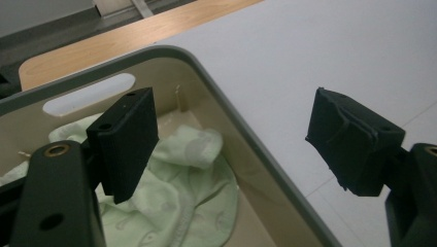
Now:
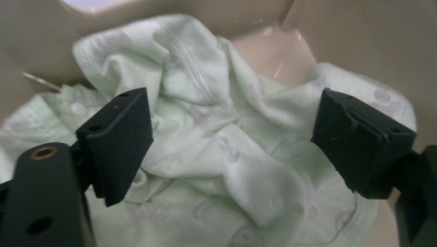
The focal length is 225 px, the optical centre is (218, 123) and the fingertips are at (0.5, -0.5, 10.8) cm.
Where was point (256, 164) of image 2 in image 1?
[152, 186]
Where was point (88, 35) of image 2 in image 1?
[58, 127]
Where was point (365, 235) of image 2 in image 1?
[231, 227]
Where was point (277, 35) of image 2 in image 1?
[178, 114]
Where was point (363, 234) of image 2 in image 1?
[230, 226]
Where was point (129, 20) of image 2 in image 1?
[81, 117]
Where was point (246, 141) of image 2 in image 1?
[147, 174]
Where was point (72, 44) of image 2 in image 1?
[49, 133]
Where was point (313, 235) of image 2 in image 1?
[200, 234]
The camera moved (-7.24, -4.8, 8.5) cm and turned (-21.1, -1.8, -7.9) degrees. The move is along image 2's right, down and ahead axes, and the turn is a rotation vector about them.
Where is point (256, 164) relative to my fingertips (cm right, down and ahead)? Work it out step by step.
In image 1: (152, 186)
Lens distortion: small
Without the rotation = (152, 186) rotated by (21.1, 1.8, 7.9) degrees = (159, 93)
Disparity in x = 159 - 256 = -97 px
Pixels from centre = 159 - 218 = -59 px
Depth = (focal length * move right - pixels from centre * move ahead) / disparity = (225 * (-7.24) - (-59) * 8.5) / (-97) = (-1629 - (-501.5)) / (-97) = -1127.5 / (-97) = 11.6 cm
Right of the camera = (x - centre x) * depth / focal length = (256 - 218) * 11.6 / 225 = 2.0 cm
Down from the camera = (y - centre y) * depth / focal length = (164 - 123) * 11.6 / 225 = 2.1 cm
Offset = (right, down, depth) - fingertips = (2.0, 2.1, 11.6) - (0.5, -0.5, 10.8) = (1.5, 2.6, 0.8) cm
Is that point where the fingertips would close? no
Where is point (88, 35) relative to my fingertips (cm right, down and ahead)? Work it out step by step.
In image 1: (58, 127)
Lens distortion: small
Without the rotation = (58, 127) rotated by (21.1, 1.8, 7.9) degrees = (63, 18)
Disparity in x = 63 - 88 = -25 px
Pixels from centre = 63 - 218 = -155 px
Depth = (focal length * move right - pixels from centre * move ahead) / disparity = (225 * (-7.24) - (-155) * 8.5) / (-25) = (-1629 - (-1317.5)) / (-25) = -311.5 / (-25) = 12.5 cm
Right of the camera = (x - centre x) * depth / focal length = (88 - 218) * 12.5 / 225 = -7.2 cm
Down from the camera = (y - centre y) * depth / focal length = (35 - 123) * 12.5 / 225 = -4.9 cm
Offset = (right, down, depth) - fingertips = (-7.2, -4.9, 12.5) - (0.5, -0.5, 10.8) = (-7.7, -4.4, 1.7) cm
Is that point where the fingertips would close? no
